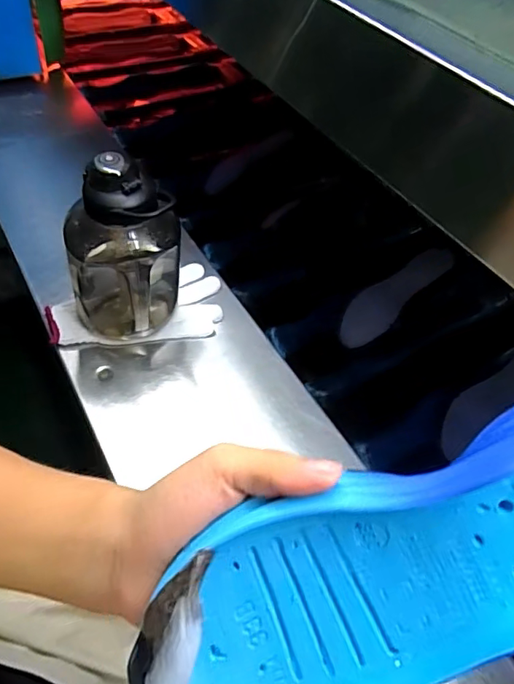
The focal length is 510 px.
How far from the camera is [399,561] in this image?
0.23m

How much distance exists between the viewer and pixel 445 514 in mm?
217

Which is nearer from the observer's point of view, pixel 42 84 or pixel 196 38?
pixel 42 84

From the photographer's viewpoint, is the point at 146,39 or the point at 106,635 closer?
the point at 106,635

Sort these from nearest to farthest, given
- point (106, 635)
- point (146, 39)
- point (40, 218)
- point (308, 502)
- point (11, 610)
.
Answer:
point (308, 502) < point (11, 610) < point (106, 635) < point (40, 218) < point (146, 39)

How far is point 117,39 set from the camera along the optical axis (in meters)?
1.25

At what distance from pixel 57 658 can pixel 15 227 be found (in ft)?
1.85

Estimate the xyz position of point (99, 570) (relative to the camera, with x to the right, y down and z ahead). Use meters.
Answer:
(-0.069, 0.097, 0.240)

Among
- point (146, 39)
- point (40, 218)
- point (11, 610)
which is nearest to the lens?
point (11, 610)

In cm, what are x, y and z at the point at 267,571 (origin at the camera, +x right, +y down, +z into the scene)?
(0.4, 9.2, 22.8)

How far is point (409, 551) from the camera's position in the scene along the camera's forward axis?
224 millimetres

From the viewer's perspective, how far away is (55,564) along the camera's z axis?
0.25m

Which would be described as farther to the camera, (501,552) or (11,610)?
(11,610)

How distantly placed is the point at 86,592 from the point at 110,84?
1.21 metres

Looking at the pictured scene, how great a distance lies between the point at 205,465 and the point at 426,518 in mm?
93

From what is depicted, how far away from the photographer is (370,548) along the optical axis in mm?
226

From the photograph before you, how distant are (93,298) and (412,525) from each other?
511mm

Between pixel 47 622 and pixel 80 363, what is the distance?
0.880 ft

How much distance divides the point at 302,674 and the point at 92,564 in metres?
0.10

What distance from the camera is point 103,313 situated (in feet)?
2.11

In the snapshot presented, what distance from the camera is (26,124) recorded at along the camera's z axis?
0.91 metres

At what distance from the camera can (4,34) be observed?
1.18m

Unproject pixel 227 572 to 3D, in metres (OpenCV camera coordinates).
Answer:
(-0.013, 0.092, 0.226)
